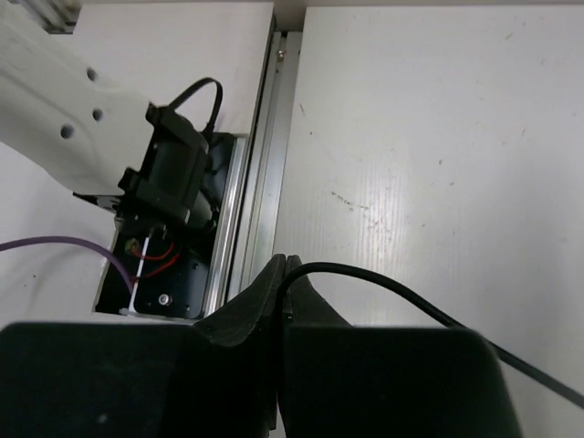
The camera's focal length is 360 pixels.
Query: depth from camera for the spot at pixel (145, 122)
(in mm) Just the number.
Result: 225
Query: Estimate the camera's range to the spot at pixel (458, 197). (in mm) Just the number.
Result: 351
Query: What distance separates the spot at pixel (308, 103) from the camera, in mm? Just the number.
Result: 405
Query: What's the distance between the spot at pixel (308, 103) and the spot at pixel (145, 122), in mm? Just the number.
Result: 220
Query: How far from the camera would you say the spot at pixel (404, 15) is, in mm? Just the number.
Result: 430
